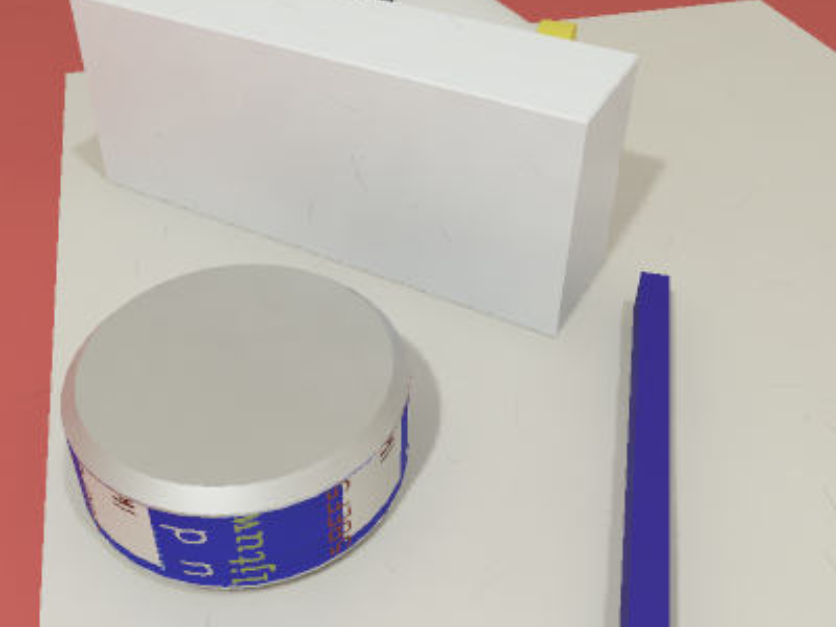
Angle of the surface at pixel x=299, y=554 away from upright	0 deg
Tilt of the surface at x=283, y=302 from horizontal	0 deg
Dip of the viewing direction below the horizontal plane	41 deg
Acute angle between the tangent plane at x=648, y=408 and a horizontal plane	0 deg
